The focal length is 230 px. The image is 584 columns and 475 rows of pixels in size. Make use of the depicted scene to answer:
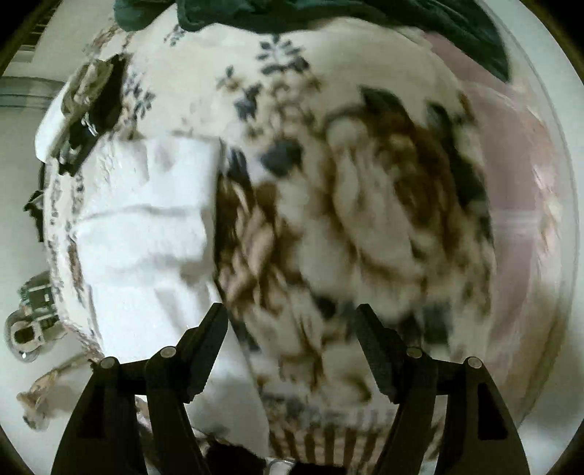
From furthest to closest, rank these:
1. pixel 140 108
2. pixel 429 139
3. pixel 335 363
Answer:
pixel 140 108
pixel 335 363
pixel 429 139

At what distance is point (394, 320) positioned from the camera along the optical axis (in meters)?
0.20

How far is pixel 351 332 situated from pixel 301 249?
98mm

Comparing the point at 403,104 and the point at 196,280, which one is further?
the point at 196,280

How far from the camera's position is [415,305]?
0.19 meters

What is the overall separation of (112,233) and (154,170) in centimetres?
18.3

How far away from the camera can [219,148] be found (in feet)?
0.78

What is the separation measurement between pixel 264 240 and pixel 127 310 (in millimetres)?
343

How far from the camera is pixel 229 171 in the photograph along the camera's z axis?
0.24m

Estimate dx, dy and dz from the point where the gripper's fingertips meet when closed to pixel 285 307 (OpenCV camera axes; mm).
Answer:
(-13, 28, 102)

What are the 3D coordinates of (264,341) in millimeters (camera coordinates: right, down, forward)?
(-39, 110, 244)

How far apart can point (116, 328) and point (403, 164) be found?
62.3 cm

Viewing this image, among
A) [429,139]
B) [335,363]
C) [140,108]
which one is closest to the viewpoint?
[429,139]

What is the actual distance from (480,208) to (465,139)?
7.1 cm

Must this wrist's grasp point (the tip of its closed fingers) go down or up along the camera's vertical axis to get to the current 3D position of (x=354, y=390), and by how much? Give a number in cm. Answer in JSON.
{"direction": "down", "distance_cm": 12.9}

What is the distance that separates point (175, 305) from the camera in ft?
0.89

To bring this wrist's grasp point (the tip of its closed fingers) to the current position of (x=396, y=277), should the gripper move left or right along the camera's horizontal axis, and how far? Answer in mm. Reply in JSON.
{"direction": "right", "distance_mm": 92}

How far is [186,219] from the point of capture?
0.832ft

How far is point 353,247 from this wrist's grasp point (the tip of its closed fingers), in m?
0.10

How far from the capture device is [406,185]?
0.604ft

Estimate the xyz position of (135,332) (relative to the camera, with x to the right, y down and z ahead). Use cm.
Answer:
(-31.8, 16.9, 33.4)

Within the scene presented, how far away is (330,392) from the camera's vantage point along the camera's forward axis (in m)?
0.22

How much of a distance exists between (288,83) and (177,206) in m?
0.20

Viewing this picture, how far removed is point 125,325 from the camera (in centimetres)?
35.2

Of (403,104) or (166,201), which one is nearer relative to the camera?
(403,104)

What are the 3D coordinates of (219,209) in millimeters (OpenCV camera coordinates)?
(-90, -43, 248)
